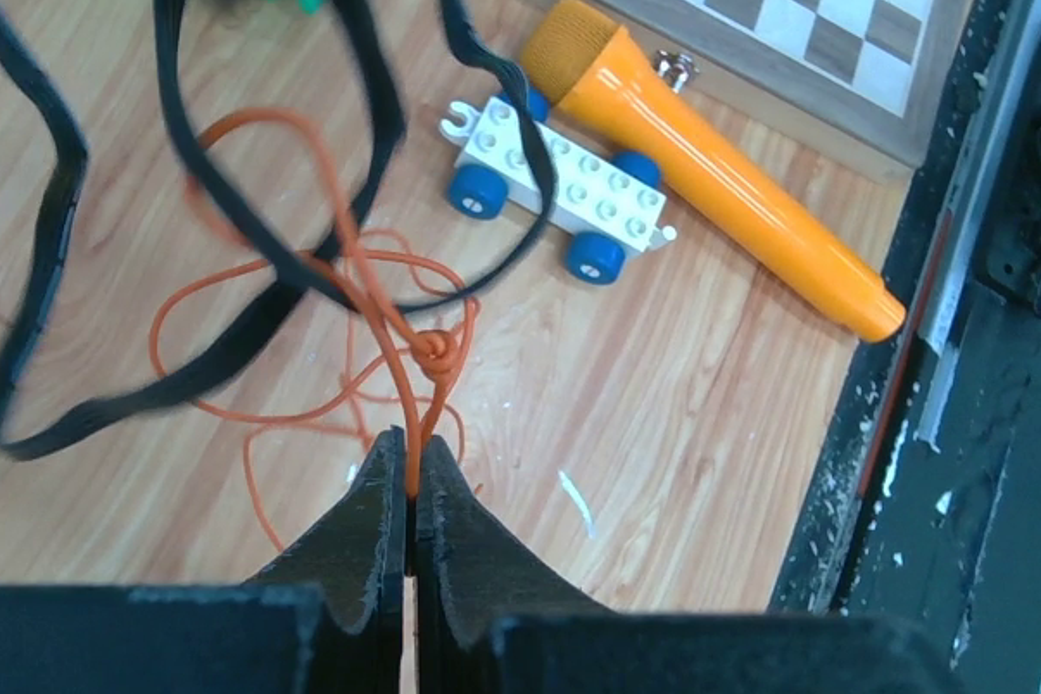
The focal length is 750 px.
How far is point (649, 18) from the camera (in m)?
0.371
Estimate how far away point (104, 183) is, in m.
0.324
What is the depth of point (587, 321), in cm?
36.4
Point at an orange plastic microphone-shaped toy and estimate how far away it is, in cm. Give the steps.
Pixel: (710, 157)
Endpoints: (541, 24), (866, 341)
Apparent span = √((866 - 541)² + (341 - 24)²) = 454 px
Real span ≈ 23.1 cm
Distance from the camera = focal length · real span / apparent span = 750 · 23.1 / 454 = 38.2 cm
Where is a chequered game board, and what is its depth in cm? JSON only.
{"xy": [796, 2], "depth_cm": 39.2}
